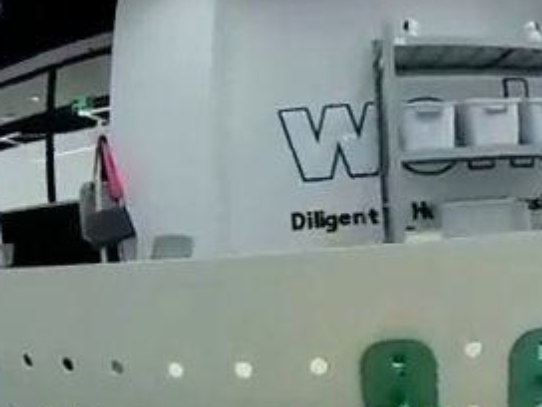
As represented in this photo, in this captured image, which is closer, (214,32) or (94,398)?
(94,398)

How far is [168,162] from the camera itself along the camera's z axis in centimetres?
241.4

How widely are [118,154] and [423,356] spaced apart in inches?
101.18

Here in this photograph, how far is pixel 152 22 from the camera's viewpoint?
242.6 cm

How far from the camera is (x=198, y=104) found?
238.1 centimetres

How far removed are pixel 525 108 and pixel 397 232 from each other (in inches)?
36.37

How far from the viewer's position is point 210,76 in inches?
93.28

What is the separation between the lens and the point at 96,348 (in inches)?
5.76

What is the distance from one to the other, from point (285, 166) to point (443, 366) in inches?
96.90

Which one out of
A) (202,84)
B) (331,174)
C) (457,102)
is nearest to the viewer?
(457,102)

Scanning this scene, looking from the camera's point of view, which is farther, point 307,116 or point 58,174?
point 58,174

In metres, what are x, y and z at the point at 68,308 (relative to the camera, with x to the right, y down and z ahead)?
(-0.081, 0.038, 0.147)

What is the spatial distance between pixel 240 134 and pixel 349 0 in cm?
109.8

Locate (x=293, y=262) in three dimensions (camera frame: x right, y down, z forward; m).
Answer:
(0.007, 0.018, 0.130)

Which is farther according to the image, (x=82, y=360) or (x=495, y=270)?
(x=82, y=360)

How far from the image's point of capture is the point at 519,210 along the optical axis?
179.8cm

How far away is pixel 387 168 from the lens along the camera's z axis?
2.362 metres

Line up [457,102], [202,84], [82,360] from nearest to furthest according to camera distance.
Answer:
[82,360]
[457,102]
[202,84]

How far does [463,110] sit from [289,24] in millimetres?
1263

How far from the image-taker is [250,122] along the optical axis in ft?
8.508

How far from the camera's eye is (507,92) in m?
2.310

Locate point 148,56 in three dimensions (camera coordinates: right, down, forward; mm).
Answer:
(-801, -879, 2430)

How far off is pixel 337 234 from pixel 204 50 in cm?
137.3
